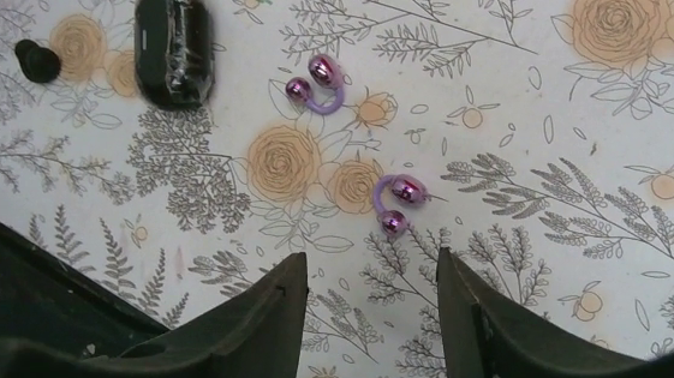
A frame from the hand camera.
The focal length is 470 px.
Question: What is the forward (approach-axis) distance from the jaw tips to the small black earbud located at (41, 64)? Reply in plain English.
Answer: About 0.148 m along the axis.

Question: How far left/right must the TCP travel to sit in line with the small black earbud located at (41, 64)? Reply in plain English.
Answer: 0.189 m to the left, more or less.

